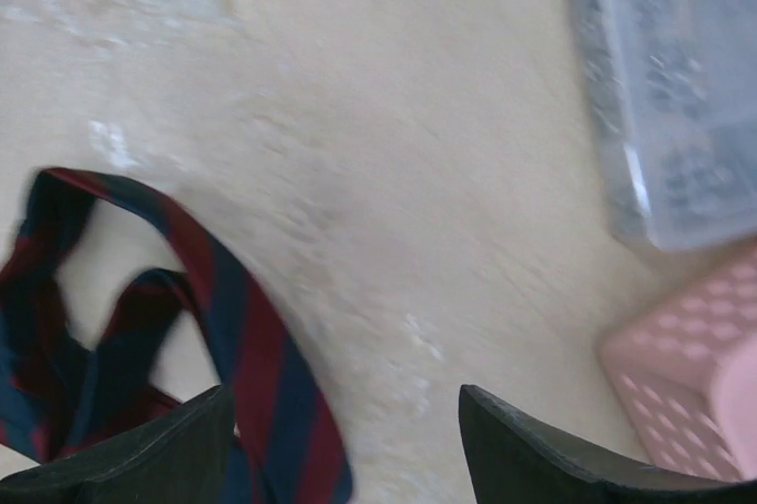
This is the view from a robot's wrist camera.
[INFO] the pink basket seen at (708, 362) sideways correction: right by 13.0 centimeters
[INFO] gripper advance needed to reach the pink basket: 2.0 centimeters
